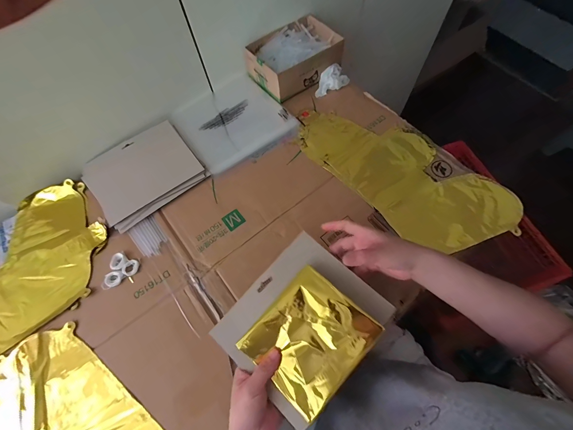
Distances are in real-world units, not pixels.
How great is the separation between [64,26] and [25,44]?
0.077 meters

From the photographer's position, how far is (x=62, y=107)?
568 millimetres

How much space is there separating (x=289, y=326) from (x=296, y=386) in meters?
0.069

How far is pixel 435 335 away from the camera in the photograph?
0.692 metres

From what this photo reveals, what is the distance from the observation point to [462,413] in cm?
24.6

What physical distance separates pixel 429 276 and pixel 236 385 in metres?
0.286

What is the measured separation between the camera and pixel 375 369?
1.388 ft

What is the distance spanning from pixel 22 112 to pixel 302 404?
2.301ft

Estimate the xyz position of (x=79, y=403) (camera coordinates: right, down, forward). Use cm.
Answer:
(-29.5, 26.9, 38.1)

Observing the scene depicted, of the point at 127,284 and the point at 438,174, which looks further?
the point at 438,174

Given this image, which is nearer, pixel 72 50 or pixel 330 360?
pixel 330 360

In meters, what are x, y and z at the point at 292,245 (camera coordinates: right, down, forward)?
(0.009, 0.045, 0.395)

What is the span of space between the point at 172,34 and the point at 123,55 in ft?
0.394

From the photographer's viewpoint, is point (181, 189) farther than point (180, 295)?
Yes

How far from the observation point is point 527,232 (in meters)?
0.752

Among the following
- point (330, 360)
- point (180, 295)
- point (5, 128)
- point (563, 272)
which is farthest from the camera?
point (563, 272)

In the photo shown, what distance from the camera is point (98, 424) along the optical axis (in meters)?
0.372

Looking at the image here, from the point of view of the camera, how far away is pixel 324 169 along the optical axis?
52.2 cm

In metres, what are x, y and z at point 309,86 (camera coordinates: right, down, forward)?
(0.051, -0.291, 0.614)

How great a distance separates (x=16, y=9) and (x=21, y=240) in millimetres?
373

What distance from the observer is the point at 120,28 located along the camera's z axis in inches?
22.65

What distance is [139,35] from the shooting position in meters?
0.599

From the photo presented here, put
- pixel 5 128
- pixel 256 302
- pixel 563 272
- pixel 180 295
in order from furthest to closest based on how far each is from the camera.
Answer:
1. pixel 563 272
2. pixel 5 128
3. pixel 180 295
4. pixel 256 302
